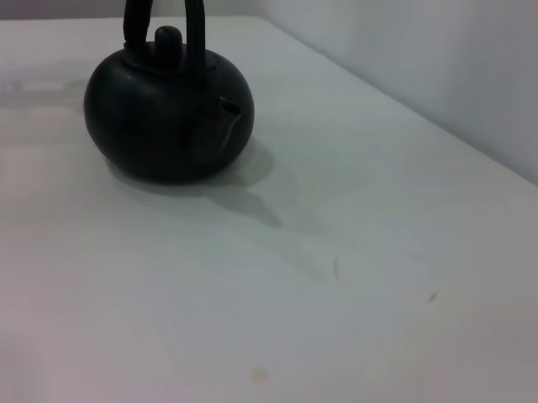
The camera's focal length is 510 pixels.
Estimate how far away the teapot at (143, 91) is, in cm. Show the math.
Physical span ≈ 12.1 cm
Endpoints: (86, 91), (250, 91)
Span in the image = 250 - 86 = 164 px
Depth = focal length × physical span / span in the image = 510 × 12.1 / 164 = 37.6 cm
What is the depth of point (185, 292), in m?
0.302
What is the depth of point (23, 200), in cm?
36.9
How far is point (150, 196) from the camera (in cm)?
38.5
